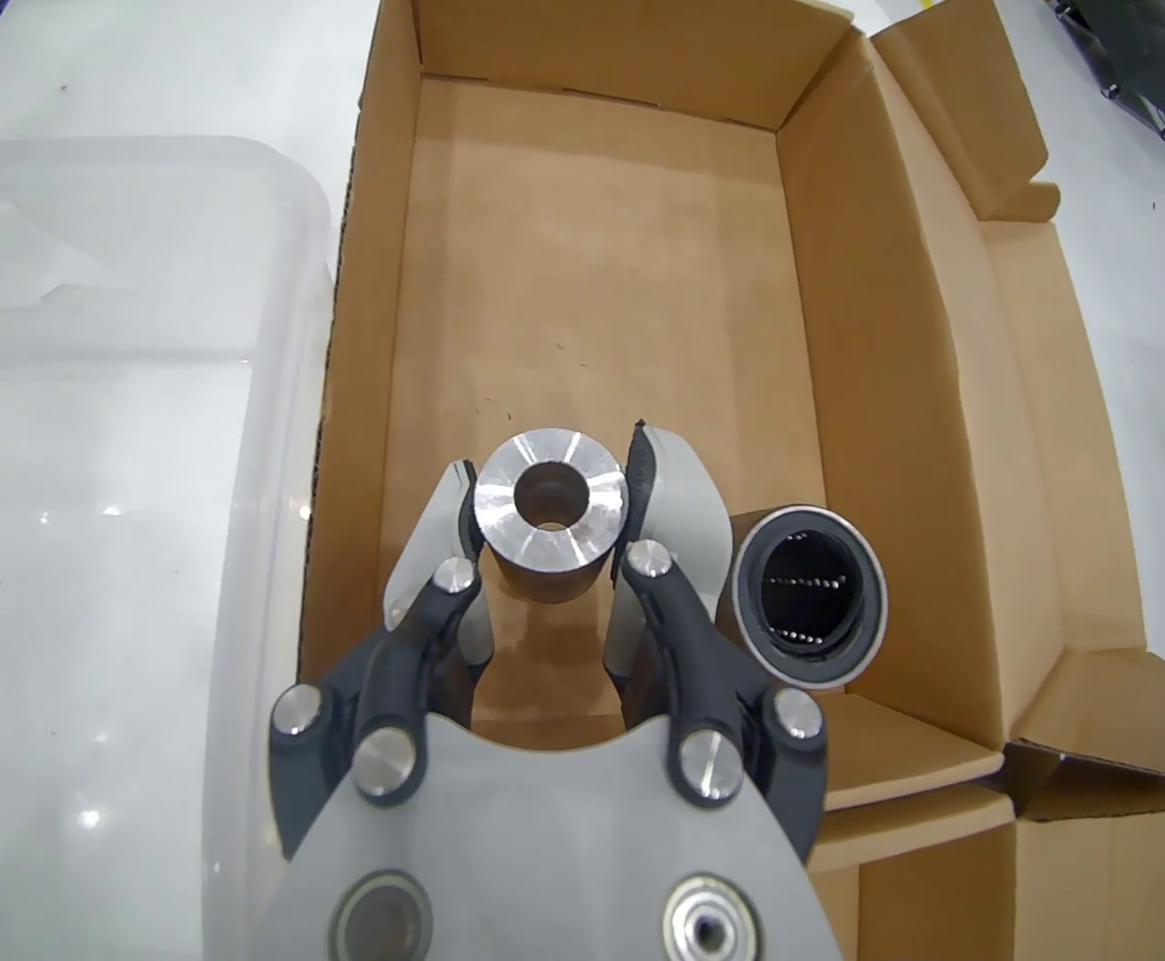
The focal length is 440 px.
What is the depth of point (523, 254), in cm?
20.3
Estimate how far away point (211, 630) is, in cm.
15.8
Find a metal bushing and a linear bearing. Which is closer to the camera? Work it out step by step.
Metal bushing: pixel (511, 535), depth ≈ 10.2 cm
Linear bearing: pixel (805, 592), depth ≈ 13.9 cm
Comparison: 10.2 < 13.9
Answer: metal bushing
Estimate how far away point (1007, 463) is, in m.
0.17
